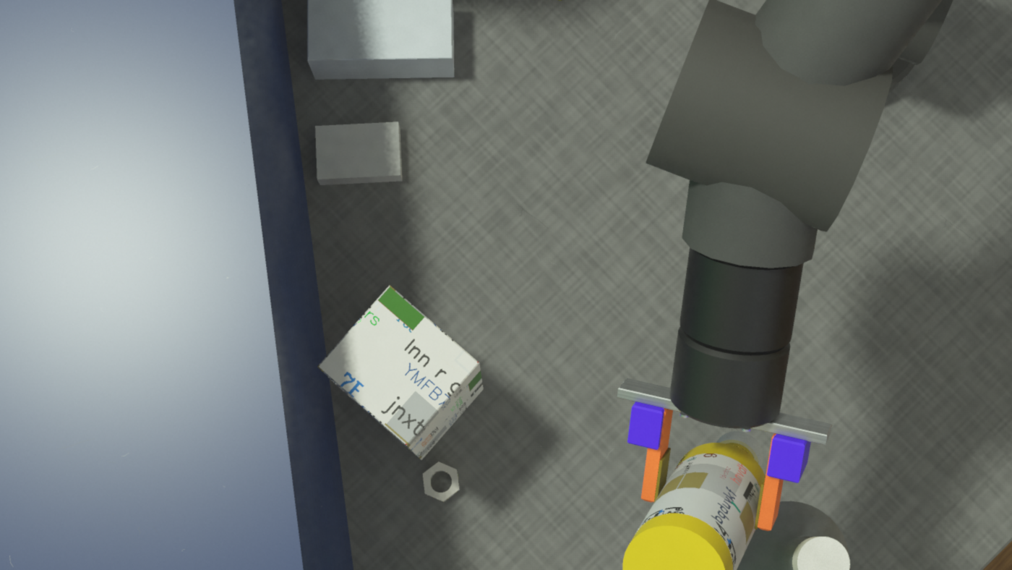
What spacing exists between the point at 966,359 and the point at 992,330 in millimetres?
30

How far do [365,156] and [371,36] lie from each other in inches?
3.57

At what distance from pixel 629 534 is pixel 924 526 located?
22.1 cm

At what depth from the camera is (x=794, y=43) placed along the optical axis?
32.31 inches

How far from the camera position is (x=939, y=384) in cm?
127.9

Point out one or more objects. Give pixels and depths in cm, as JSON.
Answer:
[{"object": "bottle", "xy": [702, 510], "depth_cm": 88.9}, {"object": "box", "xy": [404, 372], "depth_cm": 109.0}]

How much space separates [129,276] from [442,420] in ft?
0.92

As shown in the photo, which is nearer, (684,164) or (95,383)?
(684,164)

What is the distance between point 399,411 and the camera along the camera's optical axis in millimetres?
1086

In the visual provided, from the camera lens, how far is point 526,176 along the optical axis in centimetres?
130.3

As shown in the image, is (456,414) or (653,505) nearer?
(653,505)

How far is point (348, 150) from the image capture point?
4.215ft

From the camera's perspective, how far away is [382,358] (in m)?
1.09

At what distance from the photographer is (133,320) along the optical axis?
3.192 feet

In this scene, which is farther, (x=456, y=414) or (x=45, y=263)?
(x=456, y=414)

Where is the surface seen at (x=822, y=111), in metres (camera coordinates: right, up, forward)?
(0.154, 0.084, 0.820)

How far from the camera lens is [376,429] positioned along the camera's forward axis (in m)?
1.27

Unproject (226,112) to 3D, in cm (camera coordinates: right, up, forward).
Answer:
(-16.4, 10.1, 99.1)
